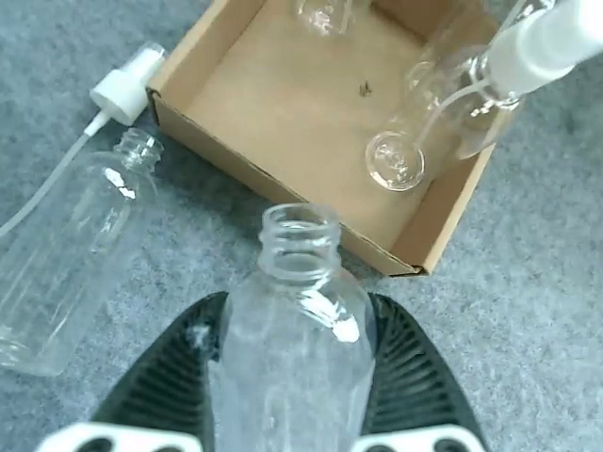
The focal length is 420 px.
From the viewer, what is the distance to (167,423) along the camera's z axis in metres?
0.08

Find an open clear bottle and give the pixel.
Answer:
(294, 312)

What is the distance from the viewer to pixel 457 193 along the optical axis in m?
0.21

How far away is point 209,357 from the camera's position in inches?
4.08

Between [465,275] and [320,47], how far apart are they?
0.16m

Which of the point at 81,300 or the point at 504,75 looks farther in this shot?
the point at 81,300

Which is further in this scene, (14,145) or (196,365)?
(14,145)

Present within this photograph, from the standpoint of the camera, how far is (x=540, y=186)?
277 mm

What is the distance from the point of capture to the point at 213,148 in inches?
7.89

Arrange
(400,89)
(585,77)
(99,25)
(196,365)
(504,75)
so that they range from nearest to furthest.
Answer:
1. (196,365)
2. (504,75)
3. (99,25)
4. (400,89)
5. (585,77)

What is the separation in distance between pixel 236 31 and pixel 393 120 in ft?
0.34

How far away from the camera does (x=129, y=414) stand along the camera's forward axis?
0.255 feet

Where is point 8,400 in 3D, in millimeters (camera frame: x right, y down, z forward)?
(-133, 76, 184)

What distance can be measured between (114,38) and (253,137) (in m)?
0.09

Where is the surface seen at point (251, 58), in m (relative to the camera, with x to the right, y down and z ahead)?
(-0.035, -0.096, 0.242)

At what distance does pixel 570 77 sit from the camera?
0.992ft

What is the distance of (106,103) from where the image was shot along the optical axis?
206mm

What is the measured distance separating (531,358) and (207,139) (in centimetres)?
21.9
